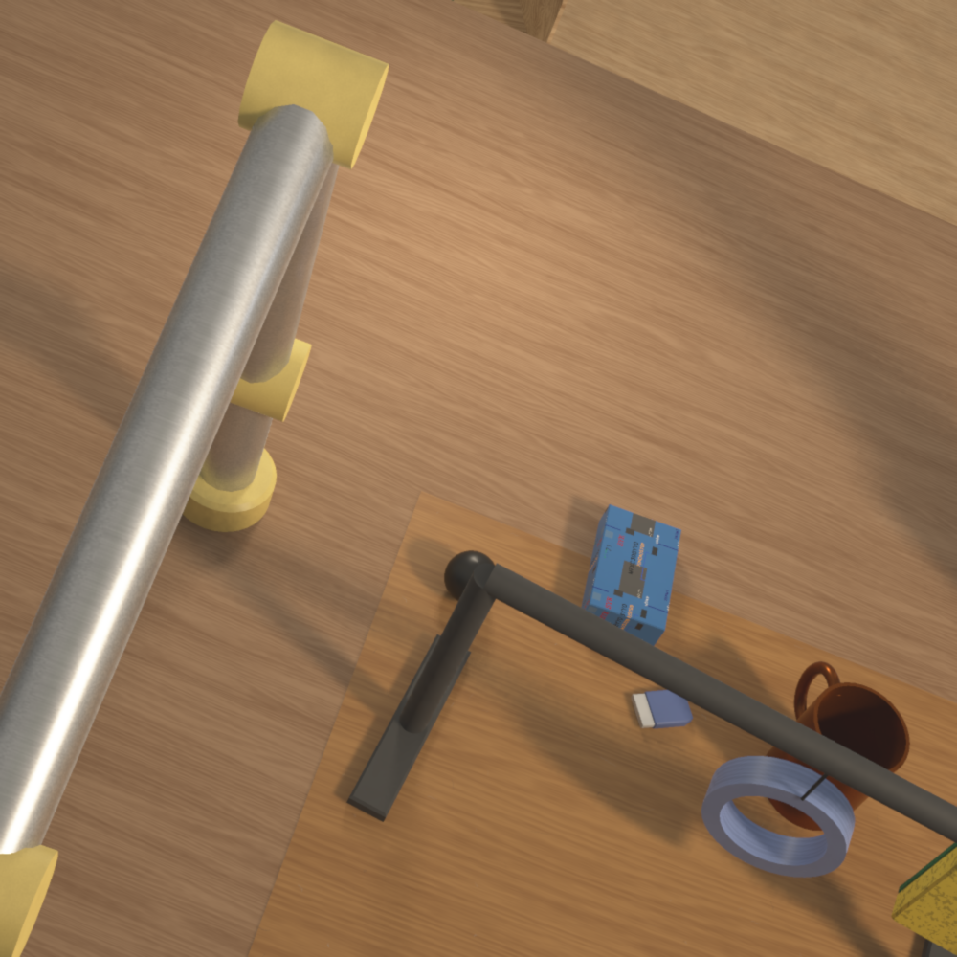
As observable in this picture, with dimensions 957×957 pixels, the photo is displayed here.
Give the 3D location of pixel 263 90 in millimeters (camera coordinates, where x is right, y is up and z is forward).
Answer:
(-114, 205, 867)

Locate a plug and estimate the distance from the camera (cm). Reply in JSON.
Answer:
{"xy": [661, 709], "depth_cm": 128.7}

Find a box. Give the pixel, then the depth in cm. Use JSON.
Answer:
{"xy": [632, 572], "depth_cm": 133.6}

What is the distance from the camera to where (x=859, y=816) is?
129.2 centimetres

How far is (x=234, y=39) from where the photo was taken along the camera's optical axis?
64.12 inches

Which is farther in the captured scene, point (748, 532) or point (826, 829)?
point (748, 532)

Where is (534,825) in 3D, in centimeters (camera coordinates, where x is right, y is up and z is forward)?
(4.1, -25.5, 120.6)

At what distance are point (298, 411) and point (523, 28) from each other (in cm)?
107.4

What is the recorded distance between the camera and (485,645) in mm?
1288

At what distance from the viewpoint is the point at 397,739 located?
1.203m

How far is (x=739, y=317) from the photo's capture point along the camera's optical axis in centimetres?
159.7

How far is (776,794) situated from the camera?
1.105 metres

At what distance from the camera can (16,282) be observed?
1.370 metres

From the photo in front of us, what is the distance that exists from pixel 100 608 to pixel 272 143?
26.0 cm

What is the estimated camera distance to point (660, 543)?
4.473ft

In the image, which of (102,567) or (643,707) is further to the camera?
(643,707)

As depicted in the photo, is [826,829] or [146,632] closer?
[826,829]

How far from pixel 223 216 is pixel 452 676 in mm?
417

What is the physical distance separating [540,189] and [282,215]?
0.799 m
